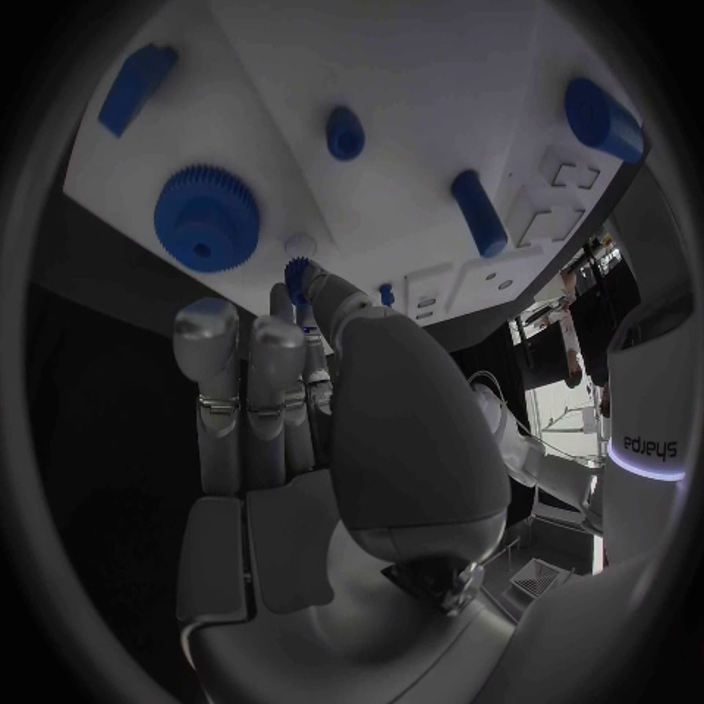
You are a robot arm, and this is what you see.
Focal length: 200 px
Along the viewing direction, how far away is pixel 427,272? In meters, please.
~0.180 meters.
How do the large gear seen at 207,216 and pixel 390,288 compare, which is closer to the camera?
The large gear seen at 207,216.
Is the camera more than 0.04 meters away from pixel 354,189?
Yep.
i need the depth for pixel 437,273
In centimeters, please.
~17.8 centimeters.
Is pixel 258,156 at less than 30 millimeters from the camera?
Nope.
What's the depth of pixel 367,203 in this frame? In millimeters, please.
~92 millimeters.
